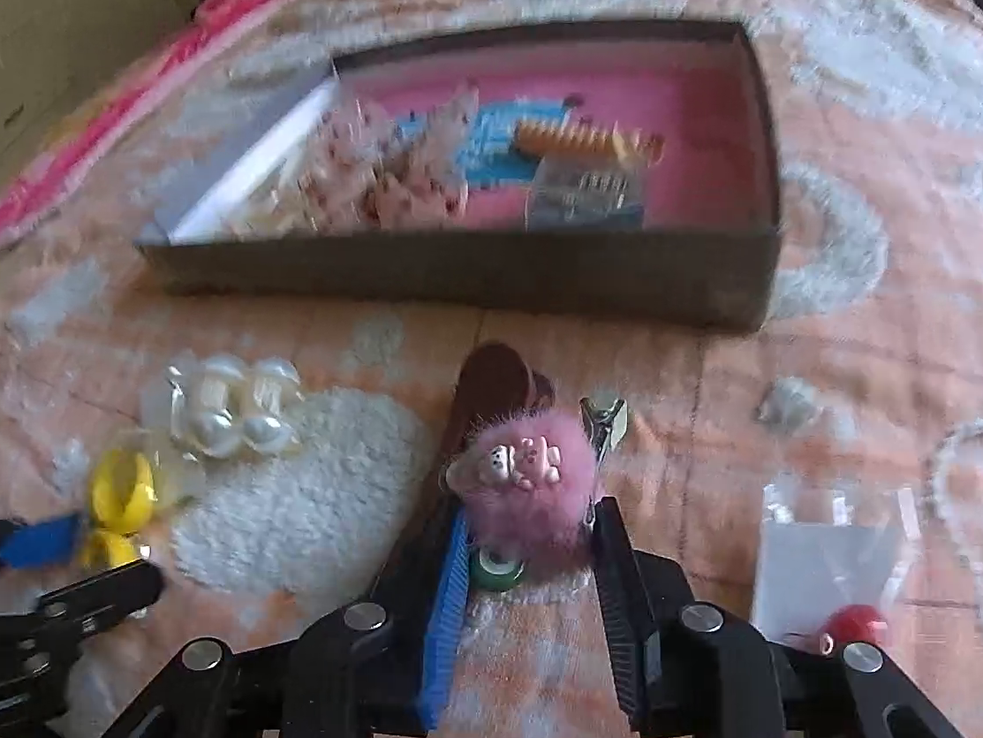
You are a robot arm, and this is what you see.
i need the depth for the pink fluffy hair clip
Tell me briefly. I'd say 11.9 centimeters.
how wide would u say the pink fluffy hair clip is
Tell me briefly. Around 3.4 centimeters across.
